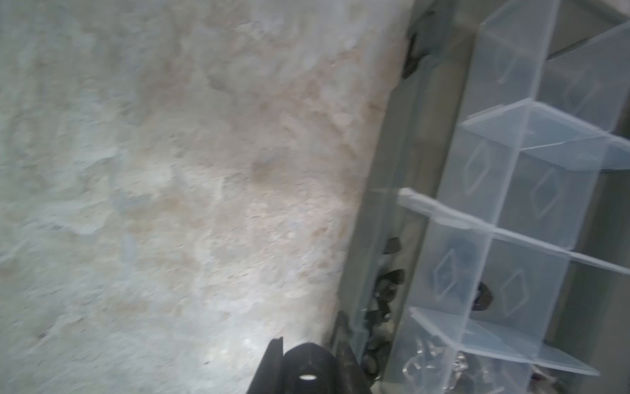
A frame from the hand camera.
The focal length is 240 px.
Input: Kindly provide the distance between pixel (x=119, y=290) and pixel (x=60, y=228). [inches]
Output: 2 in.
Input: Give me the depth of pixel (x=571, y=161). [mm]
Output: 178 mm.
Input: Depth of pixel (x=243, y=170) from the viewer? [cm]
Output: 17 cm.
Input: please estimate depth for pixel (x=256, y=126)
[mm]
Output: 169 mm.
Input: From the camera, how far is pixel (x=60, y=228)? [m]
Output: 0.15 m.
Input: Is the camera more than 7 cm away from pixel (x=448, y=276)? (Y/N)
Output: Y.
